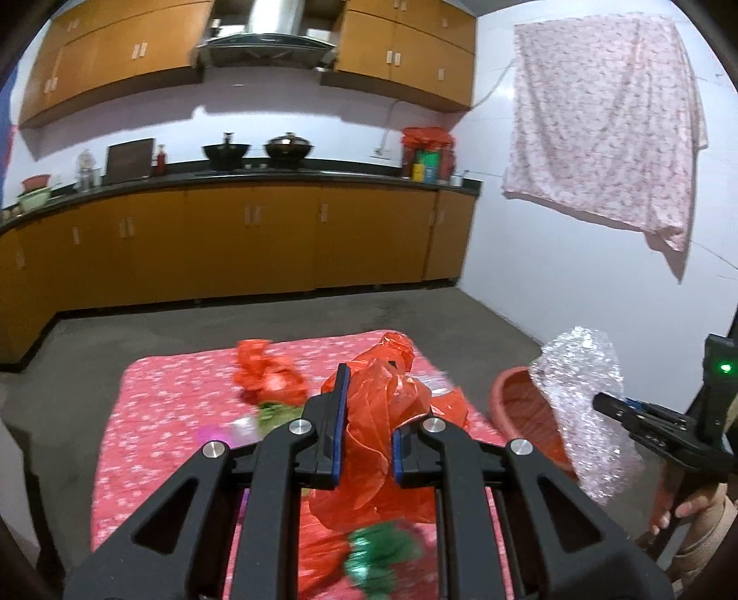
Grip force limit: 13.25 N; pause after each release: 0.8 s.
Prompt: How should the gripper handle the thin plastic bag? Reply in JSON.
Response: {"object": "plastic bag", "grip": "gentle pinch on a bunched fold", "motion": "lift slowly", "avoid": "pulling hard or tearing"}

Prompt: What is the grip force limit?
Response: 13.25 N

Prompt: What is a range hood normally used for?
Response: It draws away smoke, steam and smells from cooking.

Prompt: hey which is further back, the crumpled red plastic bag seen at x=382, y=443 or the red flowered cloth seen at x=161, y=415
Answer in a sentence.
Response: My answer is the red flowered cloth.

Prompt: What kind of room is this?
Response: A kitchen

Prompt: Depth of the orange basket seen at x=516, y=406 minus depth of the bubble wrap seen at x=586, y=410? Measure in cm. Tell me briefly.
Response: 32.1 centimetres farther.

